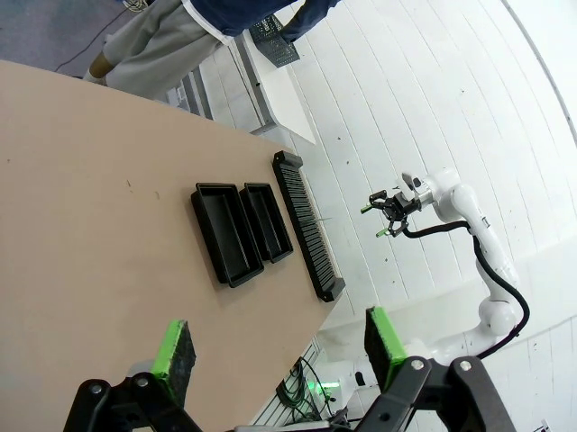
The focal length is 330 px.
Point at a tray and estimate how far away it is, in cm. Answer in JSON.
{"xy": [223, 222], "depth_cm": 62.6}
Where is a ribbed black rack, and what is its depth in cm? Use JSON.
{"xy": [329, 285], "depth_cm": 100.0}
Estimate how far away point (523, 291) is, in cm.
165.7
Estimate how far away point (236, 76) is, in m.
2.43
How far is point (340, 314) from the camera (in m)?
2.19
